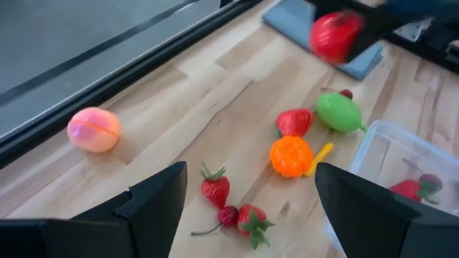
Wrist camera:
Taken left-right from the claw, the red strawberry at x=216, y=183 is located 2.7cm to the left.
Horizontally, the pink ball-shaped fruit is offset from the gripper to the left.
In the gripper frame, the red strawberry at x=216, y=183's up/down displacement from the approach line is 8.6cm down.
